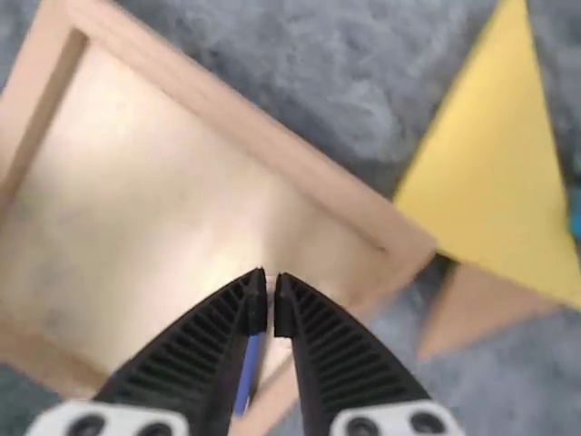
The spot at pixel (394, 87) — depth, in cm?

11.5 cm.

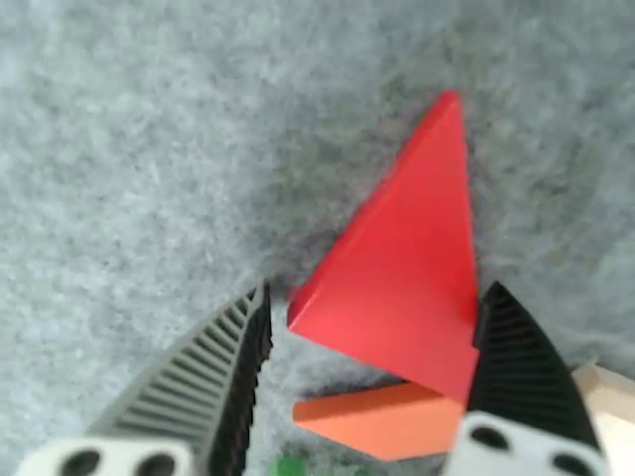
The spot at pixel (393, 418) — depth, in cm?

13.7 cm.

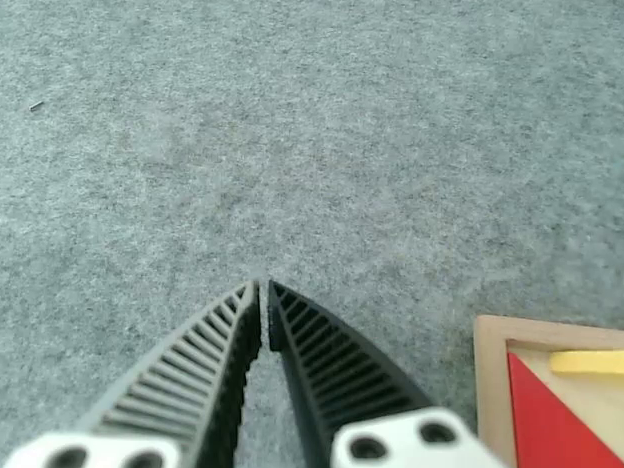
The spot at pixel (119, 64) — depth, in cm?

29.2 cm.

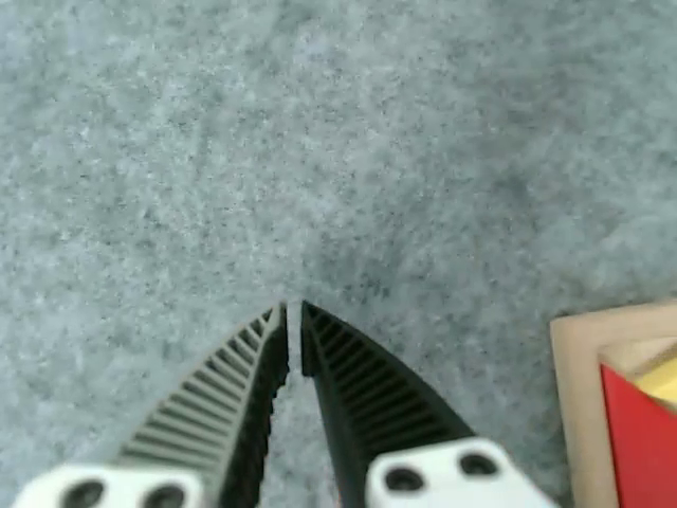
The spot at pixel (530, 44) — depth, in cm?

15.4 cm.

